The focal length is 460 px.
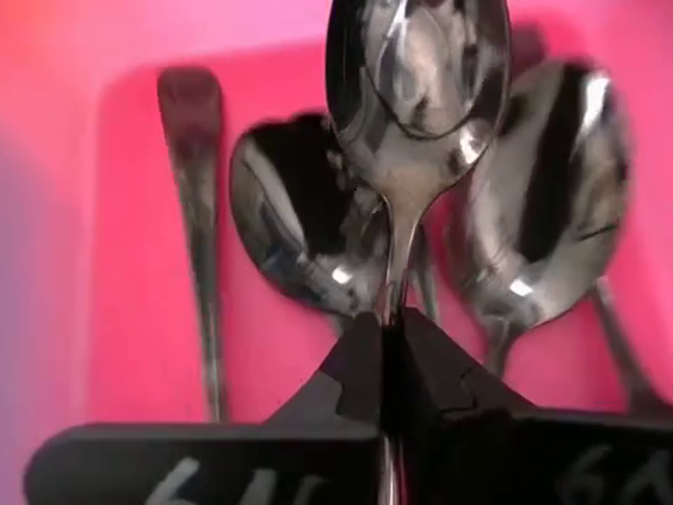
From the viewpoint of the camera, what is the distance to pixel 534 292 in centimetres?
11.9

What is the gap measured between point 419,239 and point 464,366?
0.188 ft

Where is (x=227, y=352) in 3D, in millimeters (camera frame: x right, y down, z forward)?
(-30, 28, 126)

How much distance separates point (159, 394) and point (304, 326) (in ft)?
0.149

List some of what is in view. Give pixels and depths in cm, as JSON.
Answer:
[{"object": "black spoon", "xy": [417, 84], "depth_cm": 9.8}]

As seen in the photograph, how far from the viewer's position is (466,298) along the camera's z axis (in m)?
0.121

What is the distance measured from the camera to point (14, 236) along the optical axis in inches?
5.84

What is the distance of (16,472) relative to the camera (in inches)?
4.94

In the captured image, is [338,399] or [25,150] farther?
[25,150]

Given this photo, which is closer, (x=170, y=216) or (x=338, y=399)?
(x=338, y=399)

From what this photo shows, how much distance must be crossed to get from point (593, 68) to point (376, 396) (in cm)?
10.9

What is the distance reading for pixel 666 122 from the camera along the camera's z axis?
13.0 centimetres

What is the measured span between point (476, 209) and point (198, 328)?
3.30 inches

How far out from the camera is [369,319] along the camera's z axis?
10.0 cm

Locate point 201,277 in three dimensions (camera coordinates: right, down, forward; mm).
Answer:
(-39, 7, 131)

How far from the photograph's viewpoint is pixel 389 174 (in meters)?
0.103

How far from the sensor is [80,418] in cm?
12.8

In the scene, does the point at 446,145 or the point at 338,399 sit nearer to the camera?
the point at 338,399
